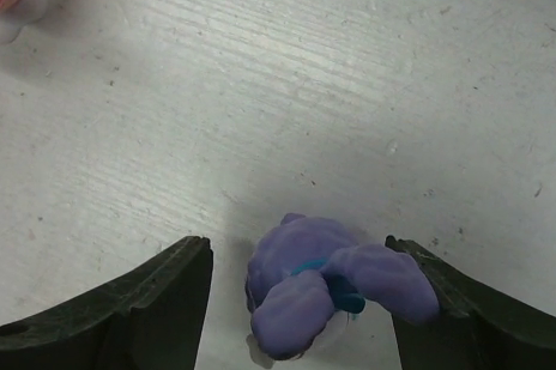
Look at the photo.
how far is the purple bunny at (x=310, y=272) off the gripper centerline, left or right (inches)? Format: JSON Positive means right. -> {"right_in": 0.2}
